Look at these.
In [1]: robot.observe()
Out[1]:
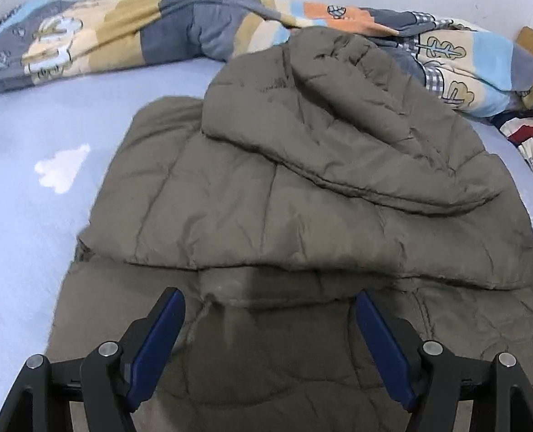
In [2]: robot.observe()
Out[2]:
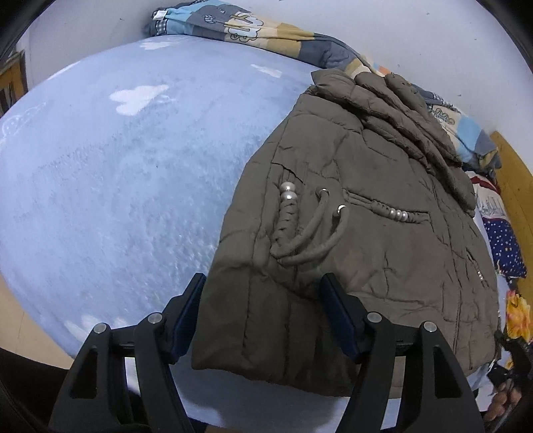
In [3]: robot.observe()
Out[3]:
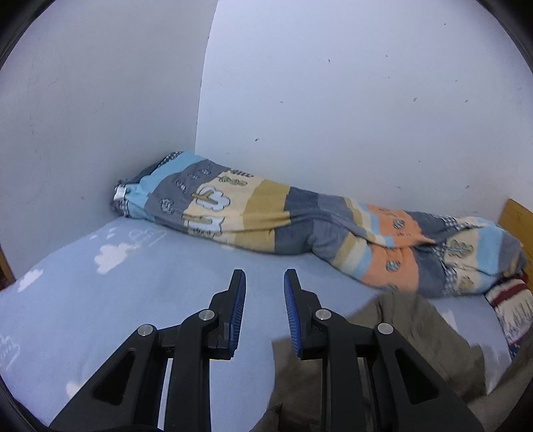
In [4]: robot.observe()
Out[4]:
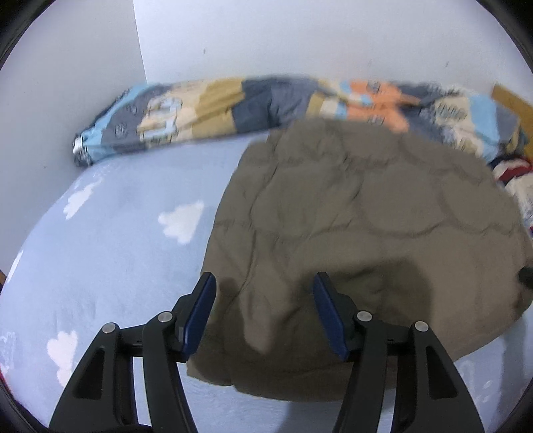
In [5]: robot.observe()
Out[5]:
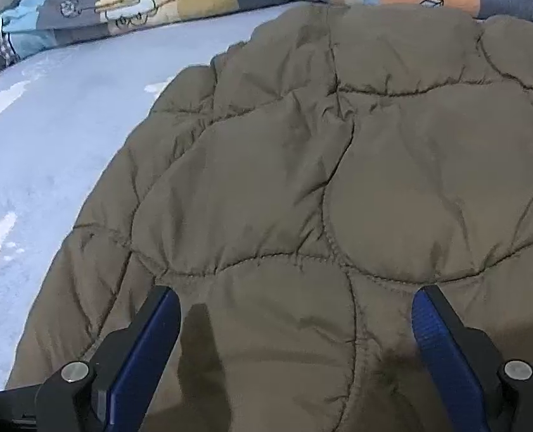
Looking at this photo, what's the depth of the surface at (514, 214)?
11.9cm.
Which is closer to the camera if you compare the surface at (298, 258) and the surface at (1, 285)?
The surface at (298, 258).
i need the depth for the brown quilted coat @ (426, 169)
14.3cm.
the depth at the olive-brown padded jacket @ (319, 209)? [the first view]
15.7cm.
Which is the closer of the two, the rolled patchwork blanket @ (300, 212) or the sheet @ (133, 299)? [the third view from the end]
The sheet.
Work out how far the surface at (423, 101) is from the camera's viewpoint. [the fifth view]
17.2cm.
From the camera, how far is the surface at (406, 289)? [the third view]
44.3cm.
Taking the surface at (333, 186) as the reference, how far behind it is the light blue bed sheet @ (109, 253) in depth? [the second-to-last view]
8.1cm.
